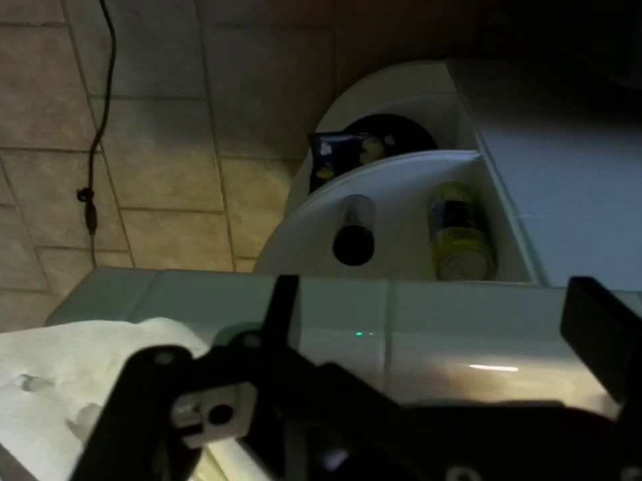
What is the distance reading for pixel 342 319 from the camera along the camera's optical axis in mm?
287

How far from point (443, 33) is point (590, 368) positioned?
3.393ft

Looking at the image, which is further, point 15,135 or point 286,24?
point 15,135

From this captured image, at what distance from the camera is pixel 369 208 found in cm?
56.6

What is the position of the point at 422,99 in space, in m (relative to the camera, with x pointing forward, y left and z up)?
(0.771, -0.161, 0.223)

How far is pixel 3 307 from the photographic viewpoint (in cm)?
166.5

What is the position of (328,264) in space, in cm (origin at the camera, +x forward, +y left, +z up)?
(55.6, -0.8, -2.7)

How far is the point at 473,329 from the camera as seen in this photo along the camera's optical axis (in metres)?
0.278

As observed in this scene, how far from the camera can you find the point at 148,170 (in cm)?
130.5

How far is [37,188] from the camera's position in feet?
4.556

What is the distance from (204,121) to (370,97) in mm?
507

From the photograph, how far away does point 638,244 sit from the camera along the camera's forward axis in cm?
36.2

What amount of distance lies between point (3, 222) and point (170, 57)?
2.521 feet

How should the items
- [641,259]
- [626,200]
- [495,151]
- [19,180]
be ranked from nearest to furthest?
[641,259] → [626,200] → [495,151] → [19,180]

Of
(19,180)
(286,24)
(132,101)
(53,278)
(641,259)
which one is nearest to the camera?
(641,259)

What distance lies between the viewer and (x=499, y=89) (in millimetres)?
766

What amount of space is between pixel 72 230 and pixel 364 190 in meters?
1.157

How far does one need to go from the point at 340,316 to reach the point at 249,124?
3.232ft

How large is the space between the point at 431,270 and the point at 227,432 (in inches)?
15.87

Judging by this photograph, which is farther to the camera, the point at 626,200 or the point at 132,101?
the point at 132,101

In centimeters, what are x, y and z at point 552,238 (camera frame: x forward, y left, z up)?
(37.6, -18.0, 0.1)

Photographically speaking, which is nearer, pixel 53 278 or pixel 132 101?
pixel 132 101

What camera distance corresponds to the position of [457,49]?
41.33 inches
